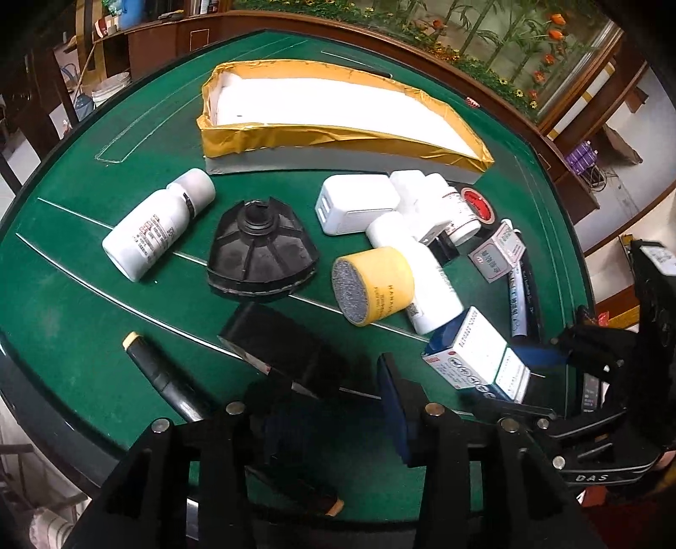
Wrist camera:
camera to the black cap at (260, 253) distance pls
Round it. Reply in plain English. Maybe 5 inches.
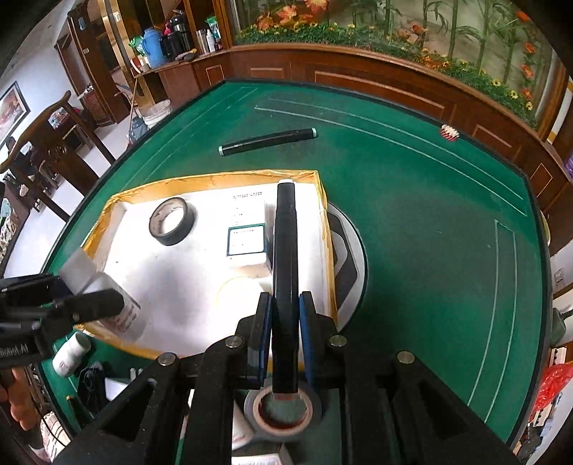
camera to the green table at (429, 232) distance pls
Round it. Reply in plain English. Maybe 8 inches.
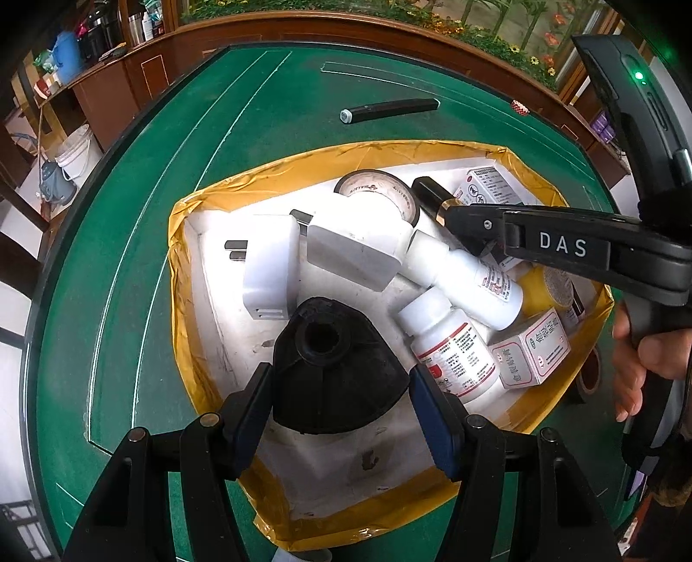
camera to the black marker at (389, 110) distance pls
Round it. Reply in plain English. Maybe 9 inches.
